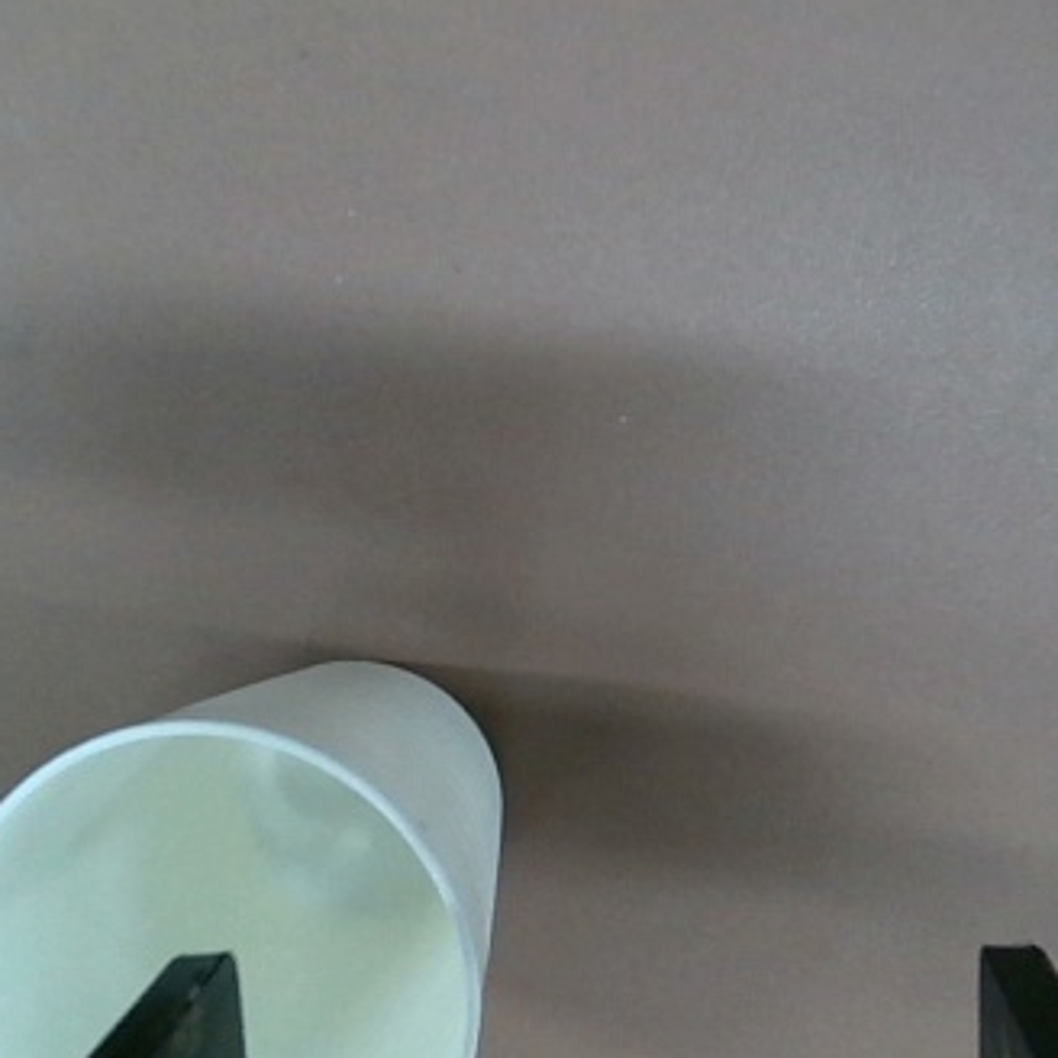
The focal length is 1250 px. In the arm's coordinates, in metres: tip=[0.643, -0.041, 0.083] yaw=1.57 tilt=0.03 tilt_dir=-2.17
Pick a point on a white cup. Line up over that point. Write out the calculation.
White cup: pixel (301, 827)
Going straight down, the gripper lands at: (641, 775)
Error right in the image ≈ -0.067 m
Error up in the image ≈ -0.011 m
Image right, in the arm's axes = (cos(yaw), sin(yaw)) = (cos(1.57), sin(1.57)) = (0.001, 1.000)
Image up, in the arm's axes = (-sin(yaw), cos(yaw)) = (-1.000, 0.001)
Move = error right · image right + error up · image up = -0.067 · (0.001, 1.000) + (-0.011) · (-1.000, 0.001) = (0.011, -0.067) m
New position = tip + move = (0.643, -0.041) + (0.011, -0.067) = (0.654, -0.108) m
Distance to move = √(0.011² + (-0.067)²) = 0.068 m
Lined up before the move (within 0.02 m)? 0.068 ≥ 0.02, so no
